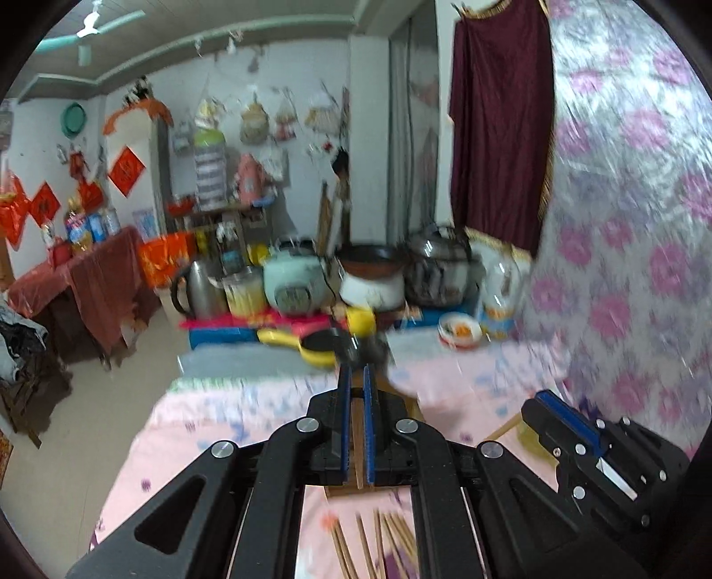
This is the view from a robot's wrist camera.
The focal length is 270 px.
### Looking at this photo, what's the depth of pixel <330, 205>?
222.9 centimeters

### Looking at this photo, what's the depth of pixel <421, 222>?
228.2 centimeters

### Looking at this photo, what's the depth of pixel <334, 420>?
8.2 centimeters

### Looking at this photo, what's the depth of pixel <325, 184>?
217.2 centimeters

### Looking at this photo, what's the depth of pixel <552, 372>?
57.9 centimeters

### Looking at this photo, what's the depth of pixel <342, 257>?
89.4 centimeters

